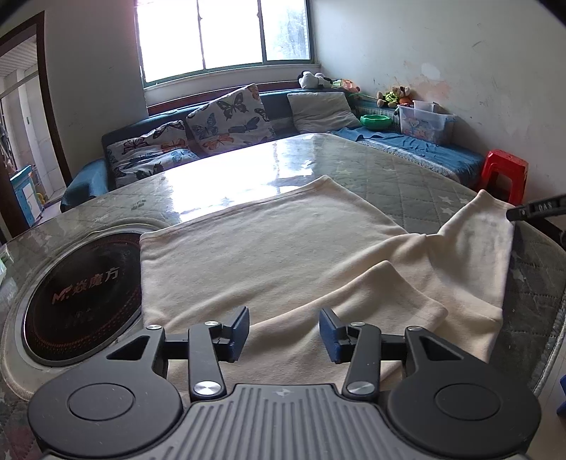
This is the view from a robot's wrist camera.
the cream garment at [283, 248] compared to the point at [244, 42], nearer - the cream garment at [283, 248]
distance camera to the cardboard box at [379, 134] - no cardboard box in this image
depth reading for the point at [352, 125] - 2.040m
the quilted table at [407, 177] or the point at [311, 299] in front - the point at [311, 299]
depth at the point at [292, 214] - 0.332m
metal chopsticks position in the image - not found
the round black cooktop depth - 0.251m
